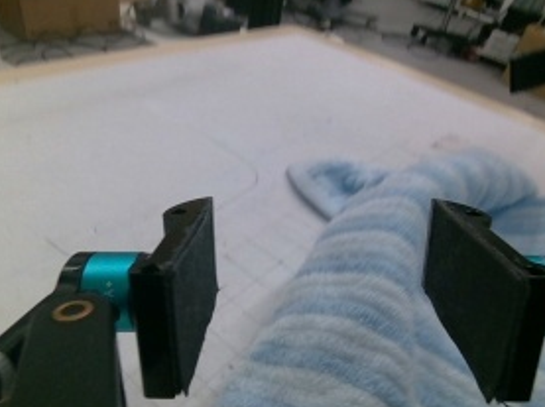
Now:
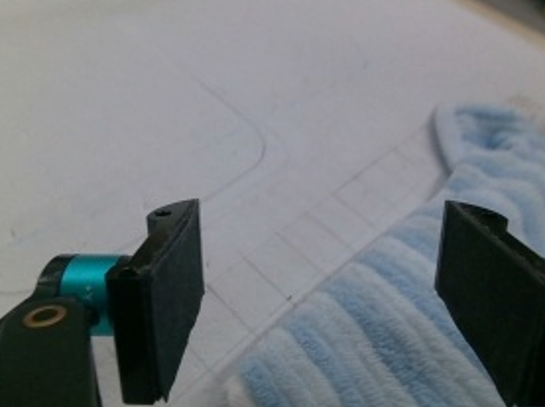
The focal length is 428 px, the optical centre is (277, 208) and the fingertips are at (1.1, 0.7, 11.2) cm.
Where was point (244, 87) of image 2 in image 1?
[240, 139]
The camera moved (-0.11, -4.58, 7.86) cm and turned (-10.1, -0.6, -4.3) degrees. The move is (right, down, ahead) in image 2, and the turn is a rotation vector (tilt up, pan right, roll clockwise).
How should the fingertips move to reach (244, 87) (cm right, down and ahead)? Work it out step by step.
Match in image 1: (240, 139)
Lens distortion: small
Corrected for the turn = (240, 139) rotated by (10.1, 0.6, 4.3) degrees = (251, 56)
Shift in y = 56 - 87 = -31 px
Pixels from centre = 56 - 208 = -152 px
Depth = (focal length × move down - pixels from centre × move ahead) / shift = (428 × (-4.58) - (-152) × 7.86) / (-31) = (-1960.24 - (-1194.72)) / (-31) = -765.52 / (-31) = 24.7 cm
Right of the camera = (x - centre x) × depth / focal length = (244 - 277) × 24.7 / 428 = -1.9 cm
Down from the camera = (y - centre y) × depth / focal length = (87 - 208) × 24.7 / 428 = -7.0 cm
From the fingertips = (right, down, depth) - fingertips = (-1.9, -7.0, 24.7) - (1.1, 0.7, 11.2) = (-3.0, -7.7, 13.5) cm
Between the fingers? no
